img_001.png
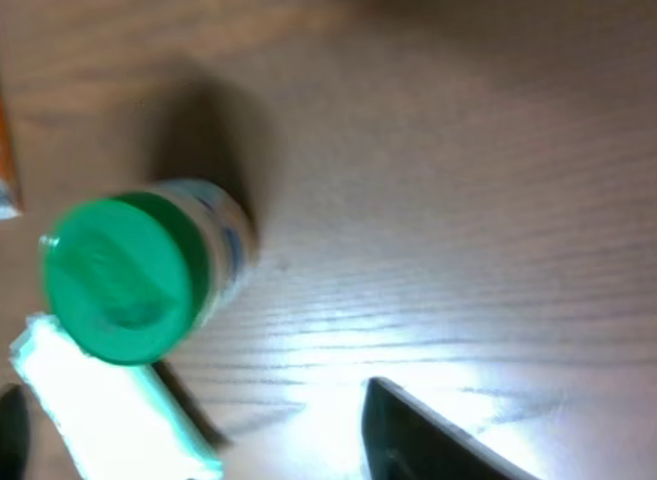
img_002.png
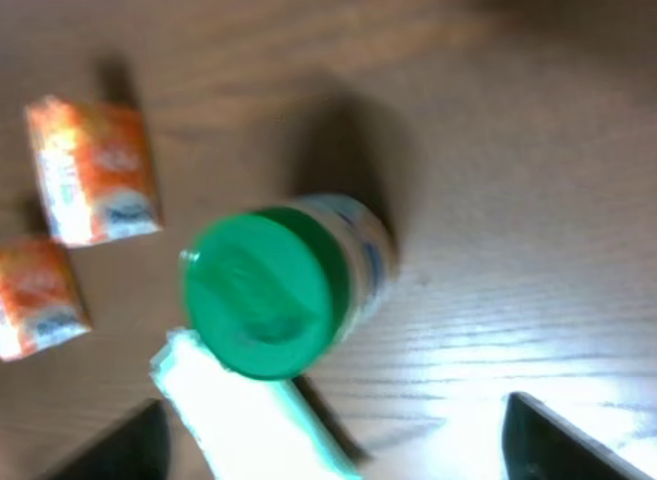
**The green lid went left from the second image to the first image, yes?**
Yes.

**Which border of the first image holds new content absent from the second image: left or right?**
Right.

